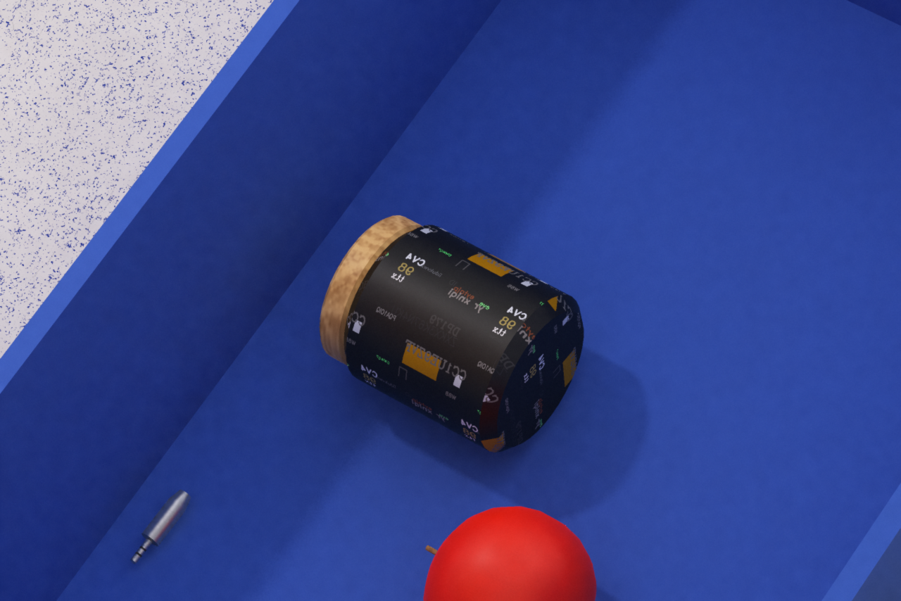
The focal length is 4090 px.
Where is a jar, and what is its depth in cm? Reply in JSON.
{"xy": [452, 331], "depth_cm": 192.3}
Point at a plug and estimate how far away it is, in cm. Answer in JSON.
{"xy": [162, 522], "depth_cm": 198.6}
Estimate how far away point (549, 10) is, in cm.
209.4
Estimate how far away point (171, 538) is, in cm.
199.2
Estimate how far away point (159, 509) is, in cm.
200.0
